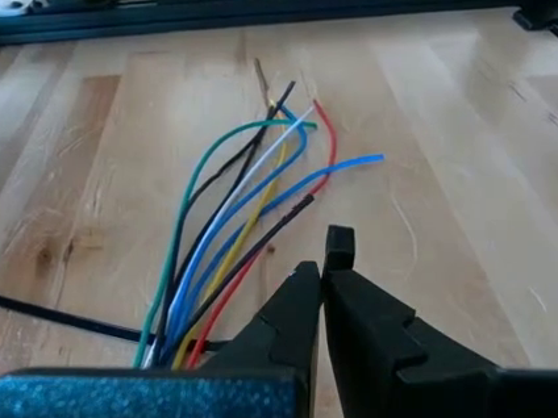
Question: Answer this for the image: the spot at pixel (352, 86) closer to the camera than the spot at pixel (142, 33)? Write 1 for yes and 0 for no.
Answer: 1

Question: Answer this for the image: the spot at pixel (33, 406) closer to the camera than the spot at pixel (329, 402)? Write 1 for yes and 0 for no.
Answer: 1

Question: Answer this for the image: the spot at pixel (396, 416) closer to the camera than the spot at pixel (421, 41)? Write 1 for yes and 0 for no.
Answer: 1

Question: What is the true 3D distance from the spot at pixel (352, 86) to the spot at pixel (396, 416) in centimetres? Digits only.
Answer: 24.9

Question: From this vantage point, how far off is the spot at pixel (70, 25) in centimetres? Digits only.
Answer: 33.3

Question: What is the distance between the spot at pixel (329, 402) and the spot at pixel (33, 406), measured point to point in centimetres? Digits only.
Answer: 12.2

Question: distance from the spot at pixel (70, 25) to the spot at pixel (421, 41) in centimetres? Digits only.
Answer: 27.3

